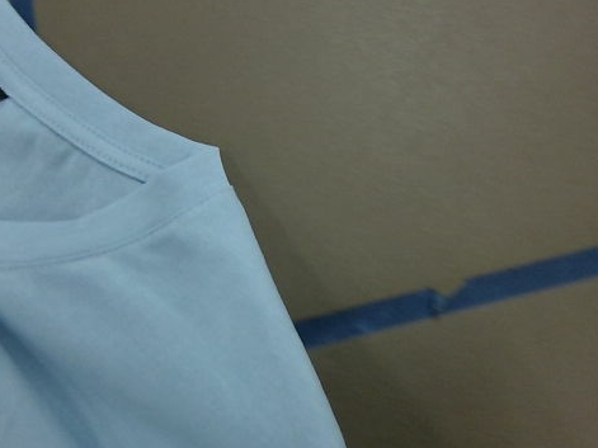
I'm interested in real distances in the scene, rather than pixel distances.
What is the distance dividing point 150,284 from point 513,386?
0.411ft

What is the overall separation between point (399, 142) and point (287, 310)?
0.242ft

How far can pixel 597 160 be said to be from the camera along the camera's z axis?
0.687ft

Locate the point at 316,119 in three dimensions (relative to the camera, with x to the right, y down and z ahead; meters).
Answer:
(0.007, -0.039, 0.221)

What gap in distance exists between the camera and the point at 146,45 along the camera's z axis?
235 mm

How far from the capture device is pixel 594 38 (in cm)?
22.2

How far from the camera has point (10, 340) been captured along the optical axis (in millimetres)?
204

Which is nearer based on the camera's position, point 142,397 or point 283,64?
point 142,397

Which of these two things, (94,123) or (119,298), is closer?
(119,298)

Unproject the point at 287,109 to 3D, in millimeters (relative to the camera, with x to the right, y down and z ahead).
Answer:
(-4, -43, 223)

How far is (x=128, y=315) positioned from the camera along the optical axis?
19.9 cm

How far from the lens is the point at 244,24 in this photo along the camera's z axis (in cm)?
23.4

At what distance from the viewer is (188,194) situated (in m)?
0.209

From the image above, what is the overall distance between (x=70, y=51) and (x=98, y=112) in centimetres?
3.4

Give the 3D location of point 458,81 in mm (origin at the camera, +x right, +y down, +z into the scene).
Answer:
(60, -53, 221)

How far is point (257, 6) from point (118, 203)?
97 mm

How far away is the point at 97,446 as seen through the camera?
193 millimetres

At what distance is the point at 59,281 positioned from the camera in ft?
0.670

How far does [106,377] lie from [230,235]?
0.207ft

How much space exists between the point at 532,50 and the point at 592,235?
0.074 m

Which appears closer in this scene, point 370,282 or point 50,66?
point 370,282
